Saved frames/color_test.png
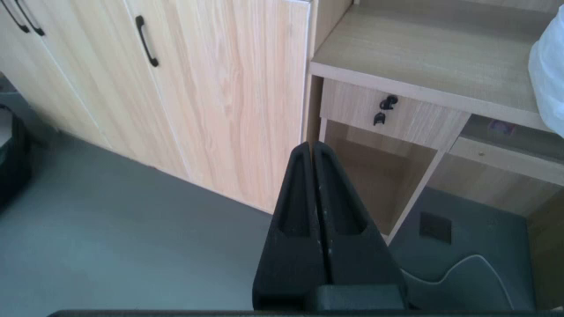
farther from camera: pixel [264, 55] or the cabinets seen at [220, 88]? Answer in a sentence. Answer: Between the cabinets seen at [220, 88] and pixel [264, 55], the one that lies farther from the camera is the cabinets seen at [220, 88].
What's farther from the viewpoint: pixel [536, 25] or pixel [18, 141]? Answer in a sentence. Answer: Ranking pixel [536, 25] and pixel [18, 141] by depth, the farther comes out as pixel [18, 141].
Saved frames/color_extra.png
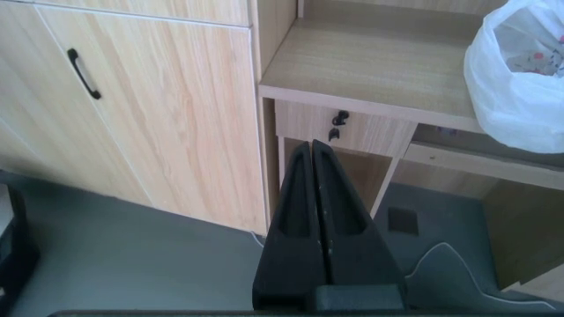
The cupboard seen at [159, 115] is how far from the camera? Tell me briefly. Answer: The cupboard seen at [159, 115] sits 66.4 centimeters from the camera.
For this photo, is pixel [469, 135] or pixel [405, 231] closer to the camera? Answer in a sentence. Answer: Measured from the camera, the closer of pixel [469, 135] and pixel [405, 231] is pixel [469, 135].
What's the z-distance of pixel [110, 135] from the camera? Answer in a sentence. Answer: From the viewpoint of this photo, pixel [110, 135] is 75.7 centimeters away.
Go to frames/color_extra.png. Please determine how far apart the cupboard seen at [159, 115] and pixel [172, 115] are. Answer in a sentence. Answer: The distance from the cupboard seen at [159, 115] to pixel [172, 115] is 3.4 centimeters.
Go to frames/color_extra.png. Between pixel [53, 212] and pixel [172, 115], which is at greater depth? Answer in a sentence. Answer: Between pixel [172, 115] and pixel [53, 212], the one that lies farther from the camera is pixel [53, 212].
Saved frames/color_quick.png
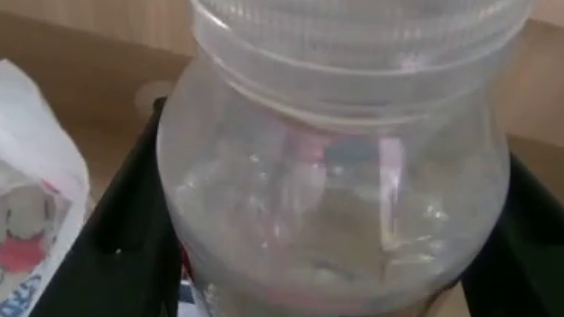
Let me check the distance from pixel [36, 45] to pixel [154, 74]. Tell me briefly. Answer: Between pixel [36, 45] and pixel [154, 74], the distance is 13.6 centimeters.
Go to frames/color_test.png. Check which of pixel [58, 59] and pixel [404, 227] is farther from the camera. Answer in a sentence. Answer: Of the two, pixel [58, 59] and pixel [404, 227], the farther is pixel [404, 227].
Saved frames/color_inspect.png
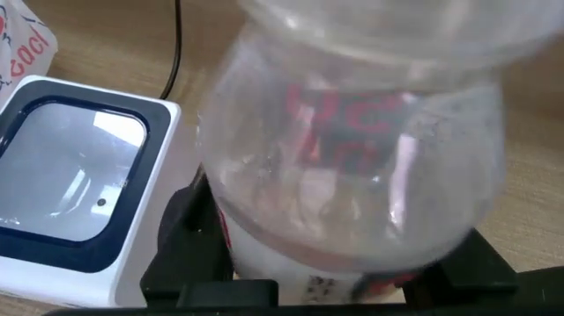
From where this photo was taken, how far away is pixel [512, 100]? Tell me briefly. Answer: The range from the camera to pixel [512, 100] is 29.3 centimeters.
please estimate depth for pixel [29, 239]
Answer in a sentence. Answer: The distance between the camera and pixel [29, 239] comes out to 13.6 centimeters.
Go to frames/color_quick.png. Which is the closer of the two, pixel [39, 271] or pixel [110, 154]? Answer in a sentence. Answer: Pixel [39, 271] and pixel [110, 154] differ in depth, and the closer of them is pixel [39, 271].
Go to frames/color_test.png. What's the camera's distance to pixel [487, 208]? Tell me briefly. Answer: Pixel [487, 208] is at a depth of 110.5 centimeters.
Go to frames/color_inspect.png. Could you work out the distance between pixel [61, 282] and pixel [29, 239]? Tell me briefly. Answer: The 3D distance between pixel [61, 282] and pixel [29, 239] comes to 2.9 centimeters.
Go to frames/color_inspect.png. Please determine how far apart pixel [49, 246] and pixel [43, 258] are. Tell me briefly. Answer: The estimated distance from pixel [43, 258] to pixel [49, 246] is 0.6 centimeters.
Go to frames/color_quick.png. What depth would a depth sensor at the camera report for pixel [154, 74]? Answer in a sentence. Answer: The distance between the camera and pixel [154, 74] comes out to 52.7 centimeters.
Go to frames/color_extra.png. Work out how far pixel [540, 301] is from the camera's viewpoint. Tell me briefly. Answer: Pixel [540, 301] lies at roughly 93.3 centimeters from the camera.
